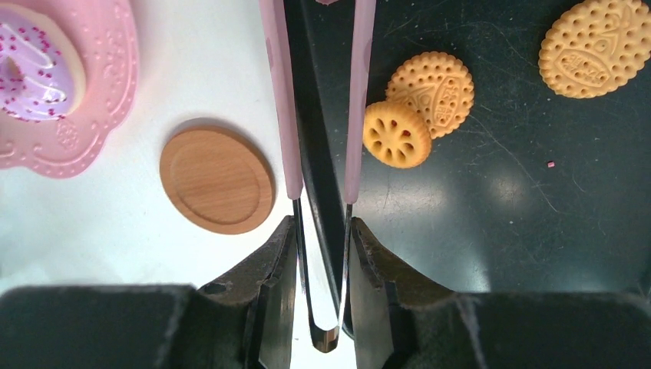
Which side of centre would the pink donut near [41, 68] appear on in a copy of this photo wrongly mirrored left-to-right twice, left or right? Format: JSON
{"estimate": "left"}
Suppose the arm on whichever side of the frame is closer handles the pink donut near [41, 68]. Is that the right-side arm? Format: JSON
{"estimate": "no"}
